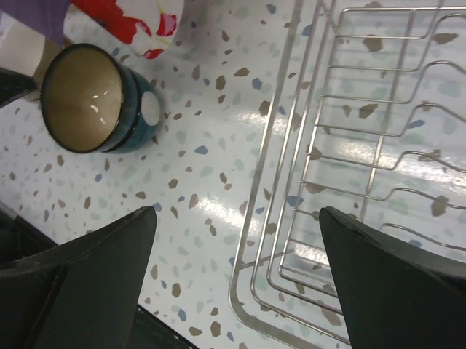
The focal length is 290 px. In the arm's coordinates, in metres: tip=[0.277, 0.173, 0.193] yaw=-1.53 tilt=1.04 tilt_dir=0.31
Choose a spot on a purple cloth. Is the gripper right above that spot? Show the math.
Purple cloth: pixel (42, 14)
Going straight down, the gripper lands at: (305, 211)
Offset right in the picture: about -0.243 m
Offset up in the picture: about 0.206 m
Picture right, in the arm's axes = (cos(yaw), sin(yaw)) = (cos(-1.53), sin(-1.53)) = (0.041, -0.999)
Picture up, in the arm's axes = (-sin(yaw), cos(yaw)) = (0.999, 0.041)
Move = offset right * picture right + offset up * picture up = -0.243 * (0.041, -0.999) + 0.206 * (0.999, 0.041) = (0.196, 0.251) m
New position = tip + move = (0.277, 0.173) + (0.196, 0.251) = (0.473, 0.424) m
Distance to move = sqrt(0.196^2 + 0.251^2) = 0.318 m
Lined up (within 0.02 m)? 0.318 >= 0.02, so no
